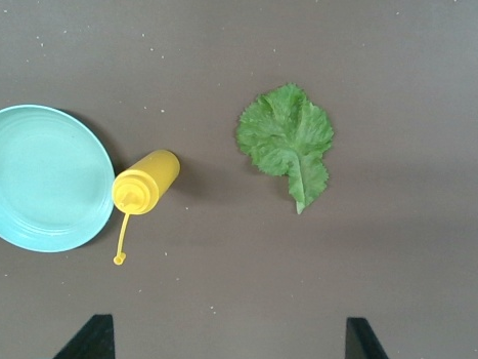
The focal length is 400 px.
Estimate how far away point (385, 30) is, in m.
0.497
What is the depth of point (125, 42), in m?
0.495
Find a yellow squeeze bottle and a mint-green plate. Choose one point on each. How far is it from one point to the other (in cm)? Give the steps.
Yellow squeeze bottle: at (139, 186), depth ≈ 38.7 cm
Mint-green plate: at (37, 172), depth ≈ 53.0 cm
Offset in the image plane ≈ 18.3 cm
Depth offset = 53.0 − 38.7 = 14.3 cm
Straight-line distance = √(offset in the image plane² + depth offset²) = √(18.3² + 14.3²) = 23.2 cm
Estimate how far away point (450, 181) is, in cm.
54.7
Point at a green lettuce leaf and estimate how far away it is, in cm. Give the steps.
Location: (285, 133)
Edge pixels: (255, 101), (327, 179)
Apparent size = √((327 − 255)² + (179 − 101)²) = 106 px
True size ≈ 14.3 cm
Distance = focal length × true size / apparent size = 400 × 14.3 / 106 = 54.0 cm
